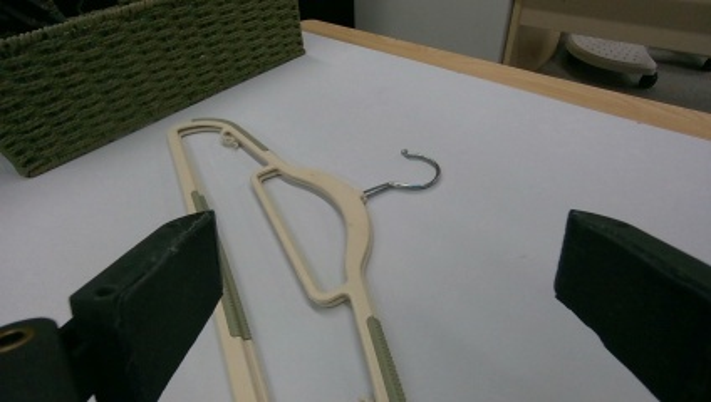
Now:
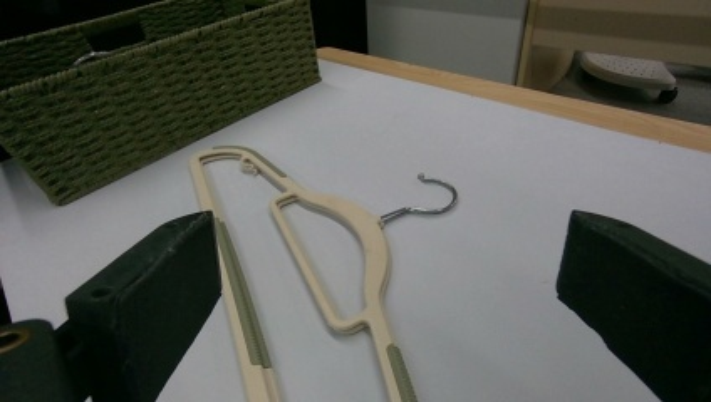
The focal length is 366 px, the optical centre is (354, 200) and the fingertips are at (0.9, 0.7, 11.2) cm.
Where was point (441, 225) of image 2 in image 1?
[424, 200]
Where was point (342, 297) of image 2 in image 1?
[323, 270]
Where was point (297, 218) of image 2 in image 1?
[279, 192]
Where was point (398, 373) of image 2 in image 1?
[378, 344]
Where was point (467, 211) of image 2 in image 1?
[450, 188]
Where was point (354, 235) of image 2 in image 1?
[336, 209]
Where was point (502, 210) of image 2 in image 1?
[484, 187]
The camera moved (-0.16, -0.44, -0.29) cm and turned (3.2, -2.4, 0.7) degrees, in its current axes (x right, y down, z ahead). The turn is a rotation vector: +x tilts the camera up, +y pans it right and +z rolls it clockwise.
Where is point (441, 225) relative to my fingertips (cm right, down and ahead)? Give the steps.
In image 1: (424, 200)
Lens distortion: small
Corrected for the turn = (424, 200) rotated by (-3.2, 2.4, -0.7) degrees = (440, 220)
Disparity in y = 220 - 225 = -5 px, too small to triangulate
Depth by eye ≈ 29.6 cm
Right of the camera = (x - centre x) * depth / focal length = (441 - 354) * 29.6 / 366 = 7.0 cm
Down from the camera = (y - centre y) * depth / focal length = (225 - 200) * 29.6 / 366 = 2.0 cm
Offset = (right, down, depth) - fingertips = (7.0, 2.0, 29.6) - (0.9, 0.7, 11.2) = (6.1, 1.3, 18.4) cm
Would closing now pinch that exact spot? no
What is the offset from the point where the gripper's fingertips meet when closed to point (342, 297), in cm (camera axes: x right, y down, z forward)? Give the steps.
In image 1: (323, 270)
Lens distortion: small
Corrected for the turn = (323, 270) rotated by (-3.2, 2.4, -0.7) degrees = (339, 292)
Disparity in y = 292 - 297 = -5 px, too small to triangulate
Depth by eye ≈ 25.4 cm
Right of the camera = (x - centre x) * depth / focal length = (342 - 354) * 25.4 / 366 = -0.8 cm
Down from the camera = (y - centre y) * depth / focal length = (297 - 200) * 25.4 / 366 = 6.7 cm
Offset = (right, down, depth) - fingertips = (-0.8, 6.7, 25.4) - (0.9, 0.7, 11.2) = (-1.7, 6.0, 14.2) cm
Would closing now pinch that exact spot? no
